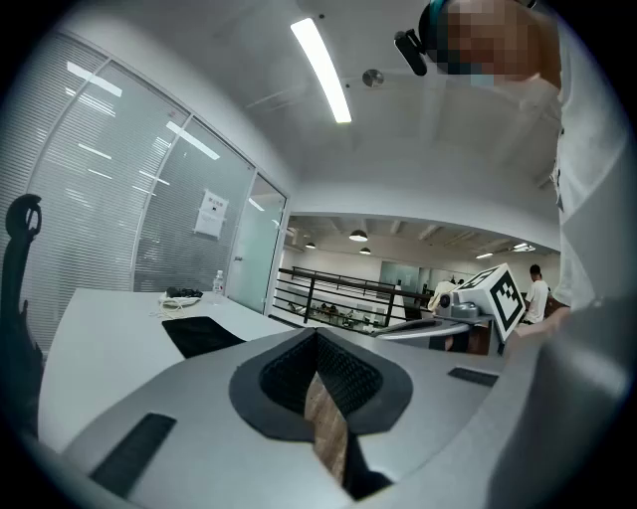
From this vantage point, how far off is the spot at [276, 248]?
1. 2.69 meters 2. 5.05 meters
1
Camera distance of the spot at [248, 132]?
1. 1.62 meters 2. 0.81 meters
1
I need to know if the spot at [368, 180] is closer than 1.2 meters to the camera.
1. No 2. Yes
1
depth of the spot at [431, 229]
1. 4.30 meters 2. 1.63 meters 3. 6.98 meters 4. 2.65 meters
1
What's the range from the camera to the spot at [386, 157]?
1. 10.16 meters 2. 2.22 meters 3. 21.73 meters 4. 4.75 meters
2
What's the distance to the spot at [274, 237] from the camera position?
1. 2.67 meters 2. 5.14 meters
1
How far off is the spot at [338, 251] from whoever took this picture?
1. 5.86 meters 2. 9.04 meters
1
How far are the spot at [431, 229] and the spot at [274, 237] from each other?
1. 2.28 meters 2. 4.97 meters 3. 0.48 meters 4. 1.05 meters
2
